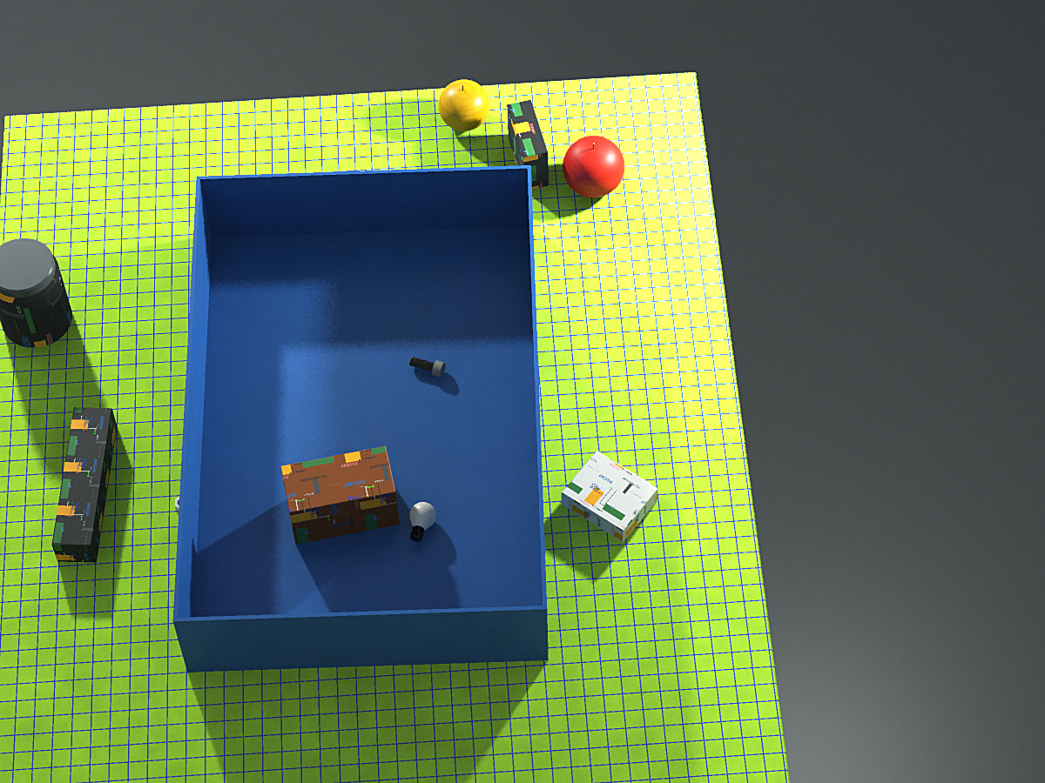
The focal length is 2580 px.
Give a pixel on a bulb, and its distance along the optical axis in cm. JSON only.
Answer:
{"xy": [421, 519], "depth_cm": 292.7}

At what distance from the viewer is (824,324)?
4201 mm

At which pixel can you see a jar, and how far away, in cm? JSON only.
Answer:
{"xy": [32, 294], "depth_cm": 301.2}

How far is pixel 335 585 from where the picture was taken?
9.555 ft

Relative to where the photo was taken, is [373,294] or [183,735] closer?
[183,735]

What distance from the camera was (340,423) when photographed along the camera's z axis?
303.0 cm

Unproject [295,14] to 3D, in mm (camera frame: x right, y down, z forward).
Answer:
(-403, -670, 4586)

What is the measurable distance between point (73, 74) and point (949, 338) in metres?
1.587

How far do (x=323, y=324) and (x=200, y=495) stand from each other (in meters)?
0.272

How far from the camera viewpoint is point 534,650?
283.8cm

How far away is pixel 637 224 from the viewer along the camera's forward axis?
318.3 centimetres

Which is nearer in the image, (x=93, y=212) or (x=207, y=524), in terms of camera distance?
(x=207, y=524)

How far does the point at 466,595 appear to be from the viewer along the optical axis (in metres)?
2.902

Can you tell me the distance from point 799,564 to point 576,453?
3.415 feet

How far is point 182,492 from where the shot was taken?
112.06 inches

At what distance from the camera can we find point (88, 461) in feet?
9.726

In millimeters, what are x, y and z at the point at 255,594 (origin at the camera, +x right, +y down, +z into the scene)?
(-300, 229, 2908)

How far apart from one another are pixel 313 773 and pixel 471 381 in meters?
0.529

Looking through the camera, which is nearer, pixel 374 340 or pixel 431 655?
pixel 431 655
